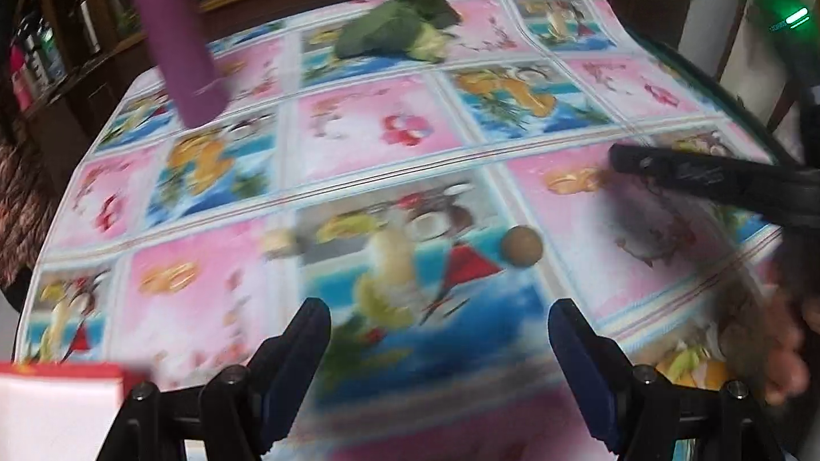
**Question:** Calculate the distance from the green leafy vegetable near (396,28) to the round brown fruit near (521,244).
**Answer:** 26.6 cm.

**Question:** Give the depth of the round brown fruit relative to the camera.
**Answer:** 19.8 cm.

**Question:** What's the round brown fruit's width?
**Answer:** 2.6 cm.

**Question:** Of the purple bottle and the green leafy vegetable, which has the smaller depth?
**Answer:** The purple bottle.

